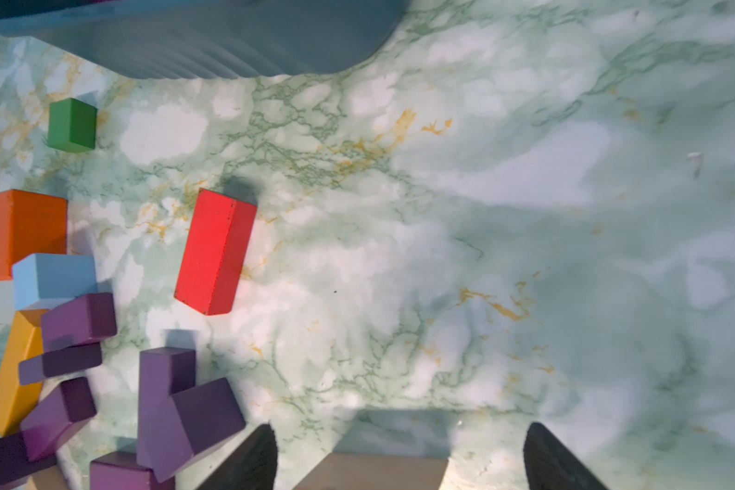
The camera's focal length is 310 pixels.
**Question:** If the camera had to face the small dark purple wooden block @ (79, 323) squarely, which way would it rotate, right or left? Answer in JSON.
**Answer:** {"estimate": "left"}

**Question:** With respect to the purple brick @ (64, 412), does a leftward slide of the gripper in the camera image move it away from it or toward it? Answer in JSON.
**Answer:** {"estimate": "toward it"}

